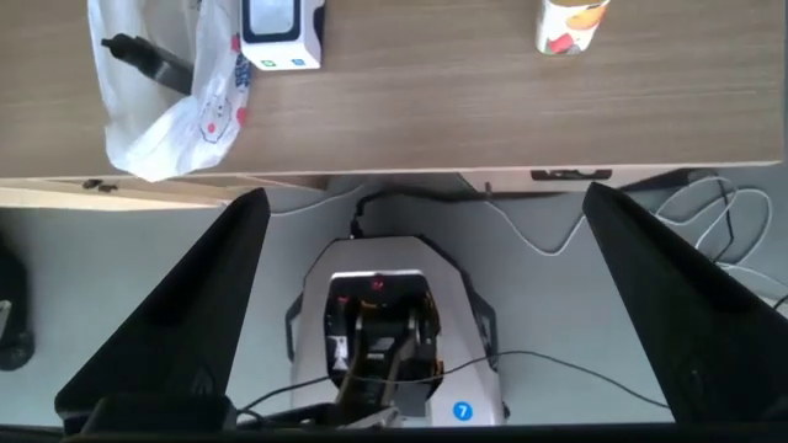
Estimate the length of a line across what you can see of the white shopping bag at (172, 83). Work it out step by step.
Real size ≈ 21.0 cm
Opposite edges: (101, 93), (248, 73)
Size in pixels = √((248 - 101)² + (93 - 73)²) = 148 px
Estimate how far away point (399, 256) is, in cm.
109.0
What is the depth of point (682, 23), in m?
0.44
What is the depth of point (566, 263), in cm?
113.5
